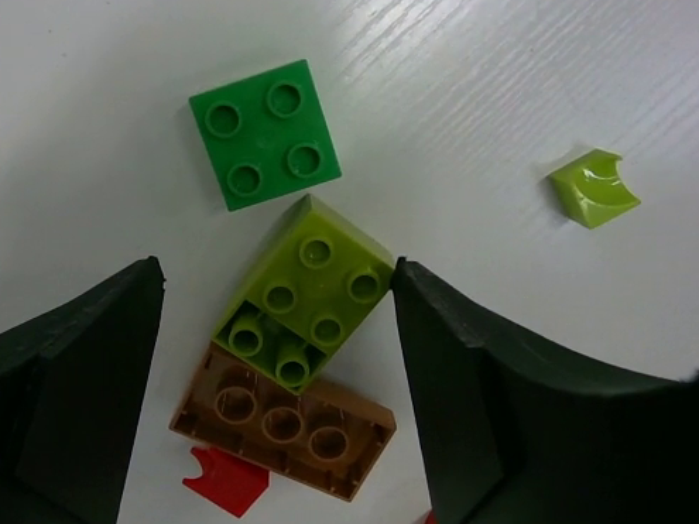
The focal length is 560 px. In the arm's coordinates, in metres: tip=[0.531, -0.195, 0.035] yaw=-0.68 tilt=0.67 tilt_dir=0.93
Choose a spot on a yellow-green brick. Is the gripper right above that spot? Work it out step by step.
Yellow-green brick: at (308, 295)
Spot straight below the gripper: (275, 274)
Gap right in the picture ≈ 0.009 m
Gap up in the picture ≈ -0.004 m
Picture right, in the arm's axes = (cos(yaw), sin(yaw)) = (cos(-0.68), sin(-0.68)) = (0.778, -0.629)
Picture up, in the arm's axes = (-sin(yaw), cos(yaw)) = (0.629, 0.778)
Move = gap right × picture right + gap up × picture up = 0.009 × (0.778, -0.629) + (-0.004) × (0.629, 0.778) = (0.004, -0.009) m
New position = tip + move = (0.531, -0.195) + (0.004, -0.009) = (0.535, -0.204) m
Length of the move = √(0.004² + (-0.009)²) = 0.010 m
Lined up (within 0.02 m)? 0.010 < 0.02, so yes
